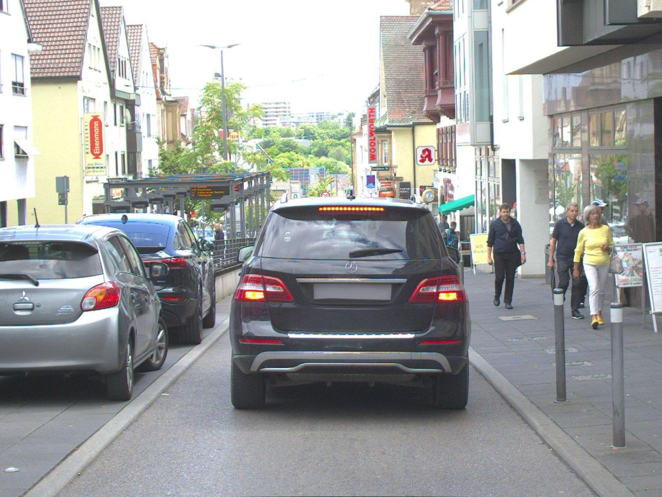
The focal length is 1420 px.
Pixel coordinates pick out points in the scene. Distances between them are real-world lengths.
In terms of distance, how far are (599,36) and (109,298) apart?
10615 mm

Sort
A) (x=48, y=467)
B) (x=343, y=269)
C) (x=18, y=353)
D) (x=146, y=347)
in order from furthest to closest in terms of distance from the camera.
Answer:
(x=146, y=347)
(x=18, y=353)
(x=343, y=269)
(x=48, y=467)

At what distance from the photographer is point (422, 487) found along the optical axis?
826 cm

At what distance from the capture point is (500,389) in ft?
43.2

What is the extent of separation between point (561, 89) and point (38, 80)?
31.0m

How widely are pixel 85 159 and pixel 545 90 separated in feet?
127

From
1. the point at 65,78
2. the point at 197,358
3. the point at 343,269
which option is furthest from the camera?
the point at 65,78

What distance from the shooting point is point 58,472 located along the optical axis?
860 cm

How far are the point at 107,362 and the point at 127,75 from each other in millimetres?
68420

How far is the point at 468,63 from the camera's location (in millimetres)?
43036

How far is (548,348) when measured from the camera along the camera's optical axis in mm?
16559

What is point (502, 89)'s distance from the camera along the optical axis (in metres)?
39.0

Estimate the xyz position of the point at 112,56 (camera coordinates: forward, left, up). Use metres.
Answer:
(74.24, 11.43, 9.94)

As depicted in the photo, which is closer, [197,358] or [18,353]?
[18,353]

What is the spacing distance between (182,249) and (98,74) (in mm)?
53896

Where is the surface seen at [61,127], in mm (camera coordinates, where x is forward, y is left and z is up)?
(67157, 12747, 5677)

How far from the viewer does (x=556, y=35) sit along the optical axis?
24.0m

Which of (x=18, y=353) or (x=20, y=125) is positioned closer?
(x=18, y=353)

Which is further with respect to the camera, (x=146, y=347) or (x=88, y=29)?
(x=88, y=29)

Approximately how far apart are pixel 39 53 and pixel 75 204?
1335cm

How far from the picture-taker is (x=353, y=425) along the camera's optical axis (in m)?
10.9

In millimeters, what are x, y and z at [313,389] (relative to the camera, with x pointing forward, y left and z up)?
(11398, 143, -1122)

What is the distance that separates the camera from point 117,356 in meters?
11.5
